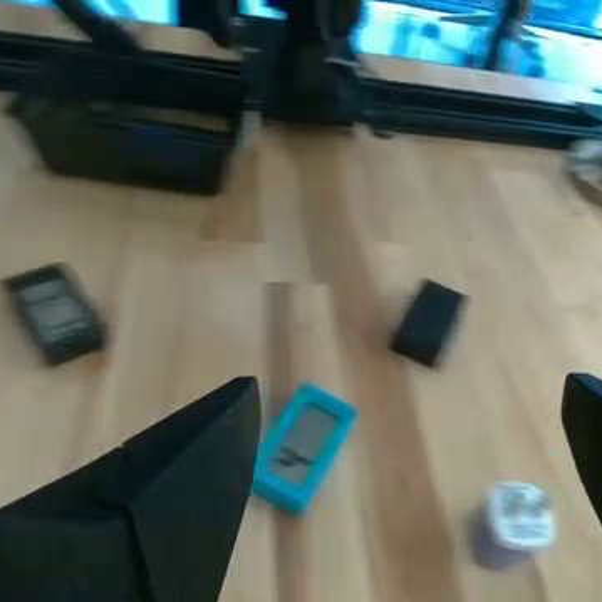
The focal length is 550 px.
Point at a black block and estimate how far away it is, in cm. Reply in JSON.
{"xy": [425, 329], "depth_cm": 35.2}
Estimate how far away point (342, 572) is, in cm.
25.4
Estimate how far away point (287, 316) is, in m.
0.357
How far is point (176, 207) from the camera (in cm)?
40.7
